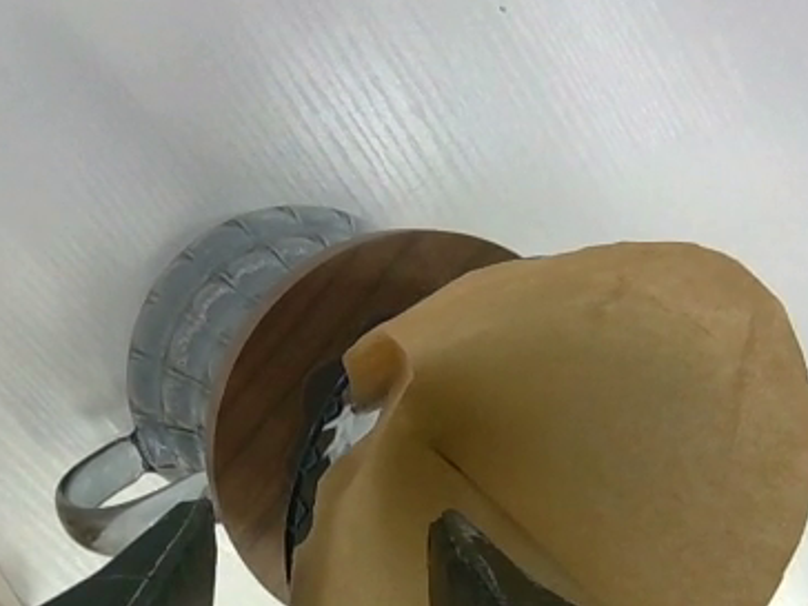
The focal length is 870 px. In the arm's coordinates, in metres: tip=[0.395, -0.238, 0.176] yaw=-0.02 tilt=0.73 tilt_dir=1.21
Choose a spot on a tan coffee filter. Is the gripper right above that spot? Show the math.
Tan coffee filter: at (602, 402)
Spot straight below the gripper: (259, 470)
Gap right in the image ≈ 0.053 m
Gap up in the image ≈ 0.021 m
Image right, in the arm's axes = (cos(yaw), sin(yaw)) = (cos(-0.02), sin(-0.02)) = (1.000, -0.020)
Image up, in the arm's axes = (-sin(yaw), cos(yaw)) = (0.020, 1.000)
Move = gap right × image right + gap up × image up = 0.053 × (1.000, -0.020) + 0.021 × (0.020, 1.000) = (0.053, 0.020) m
Target = tip + move = (0.395, -0.238) + (0.053, 0.020) = (0.448, -0.218) m
Length of the move = √(0.053² + 0.020²) = 0.057 m
Lined up (within 0.02 m)? 0.057 ≥ 0.02, so no
